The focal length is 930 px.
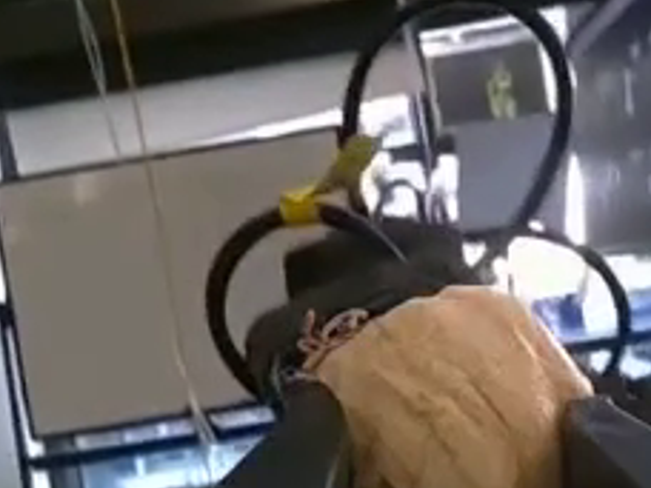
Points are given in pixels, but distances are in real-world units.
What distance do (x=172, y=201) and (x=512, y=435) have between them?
306.4 cm

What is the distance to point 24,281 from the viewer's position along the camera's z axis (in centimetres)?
313.4

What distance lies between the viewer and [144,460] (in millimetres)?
3212

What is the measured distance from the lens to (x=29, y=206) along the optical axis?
3161mm

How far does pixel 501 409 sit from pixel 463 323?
0.011 metres

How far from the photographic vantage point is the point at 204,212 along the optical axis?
3.096 metres

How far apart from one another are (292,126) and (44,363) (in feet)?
3.996

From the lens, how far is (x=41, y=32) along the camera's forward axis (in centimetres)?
350.6

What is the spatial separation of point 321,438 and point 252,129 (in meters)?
3.455

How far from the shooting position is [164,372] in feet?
10.044

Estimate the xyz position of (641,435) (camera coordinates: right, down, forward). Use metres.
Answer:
(0.031, 0.019, 0.088)

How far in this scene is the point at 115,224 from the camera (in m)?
3.121

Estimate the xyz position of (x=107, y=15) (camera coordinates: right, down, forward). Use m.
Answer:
(-0.802, -0.845, 3.538)

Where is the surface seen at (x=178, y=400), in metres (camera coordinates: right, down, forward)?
(-0.472, 0.515, 3.051)

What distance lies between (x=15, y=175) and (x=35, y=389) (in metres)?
0.723

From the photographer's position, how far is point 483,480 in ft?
0.297

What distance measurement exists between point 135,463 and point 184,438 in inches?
8.04

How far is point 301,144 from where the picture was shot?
10.128 ft
